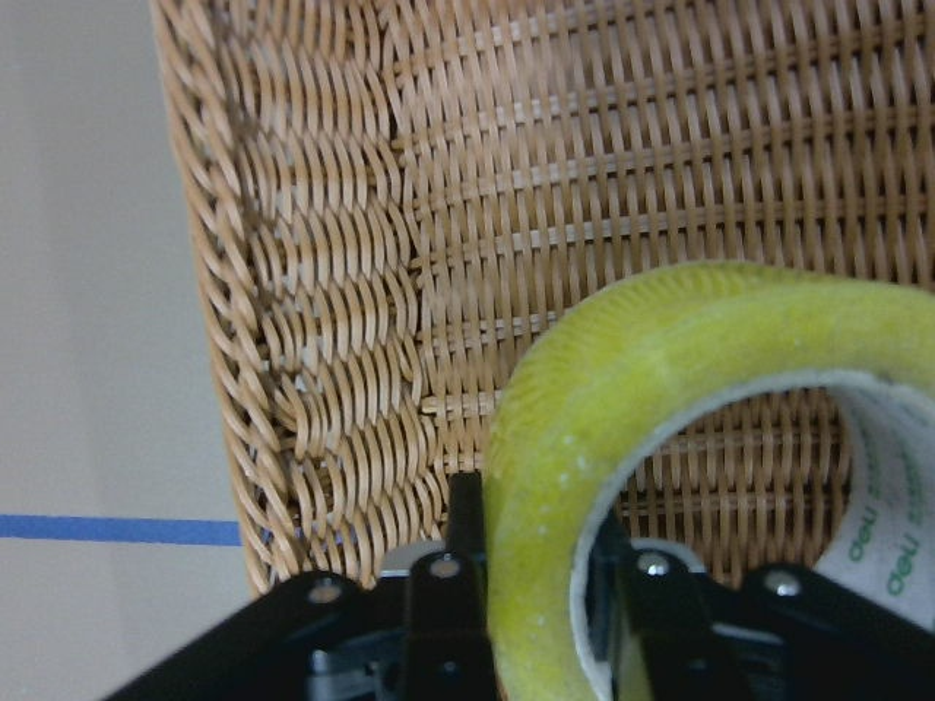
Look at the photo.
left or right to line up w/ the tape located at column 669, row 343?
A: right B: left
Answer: A: right
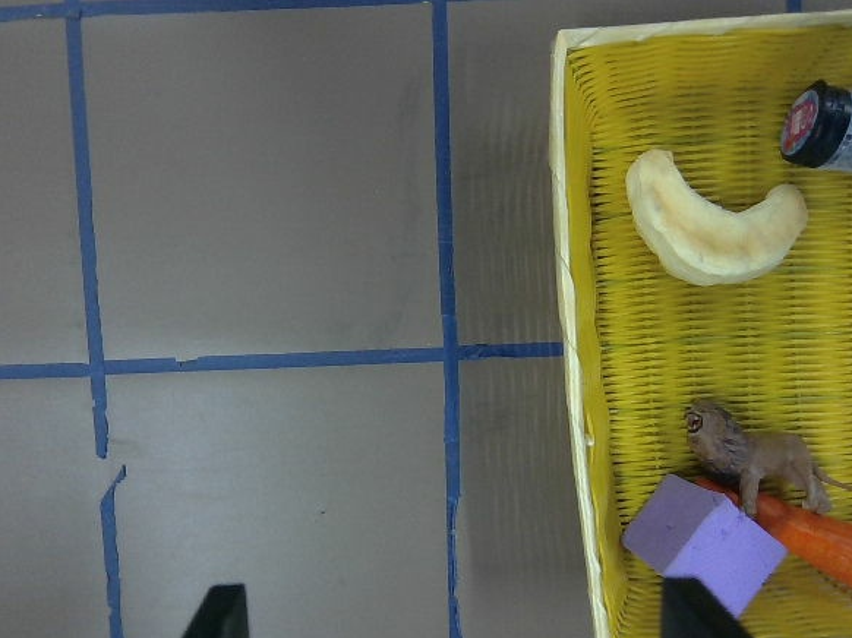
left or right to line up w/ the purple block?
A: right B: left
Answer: A: right
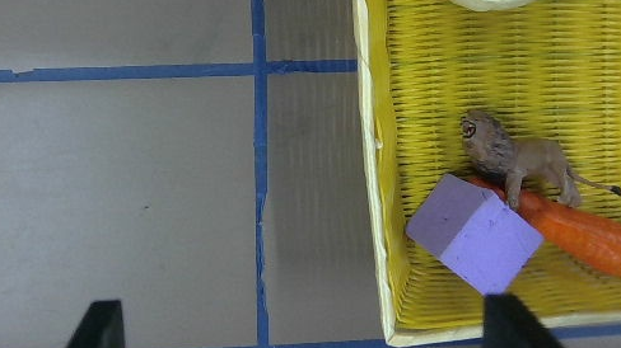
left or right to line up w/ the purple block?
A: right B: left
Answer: A: right
